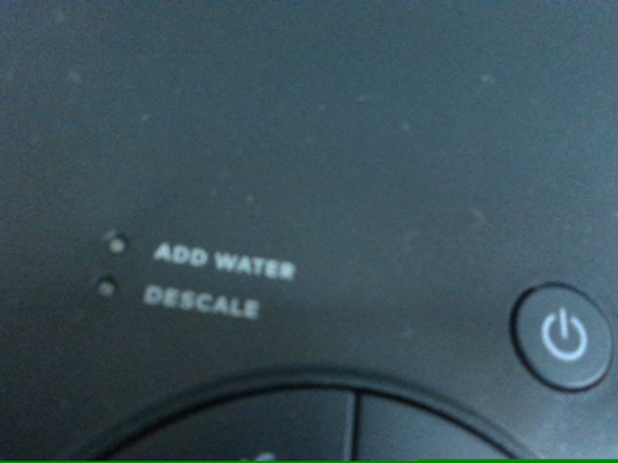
Query: How far is the brew buttons at pixel (290, 425) from me, looking through this camera in centimetres? Roughly is fine.
Result: 6 centimeters
Query: Can you tell how far the round power button at pixel (562, 336) is from the camera in centimetres? Roughly is fine.
Result: 7 centimeters
Query: How far is it from the brew buttons at pixel (290, 425) over to the round power button at pixel (562, 336) in centimetres? Roughly is fine.
Result: 3 centimeters
Query: Please tell me the depth of point (43, 97) as seen from the camera. [centimetres] Roughly is fine.
Result: 7 centimeters
Query: How far away from the viewer does point (530, 18) sit in centimetres? Roughly is fine.
Result: 9 centimeters
Query: What's the distance to point (45, 244) from the camera position in centimetres? Roughly is fine.
Result: 6 centimeters
Query: Find the depth of point (31, 238). [centimetres] Roughly is fine.
Result: 6 centimeters
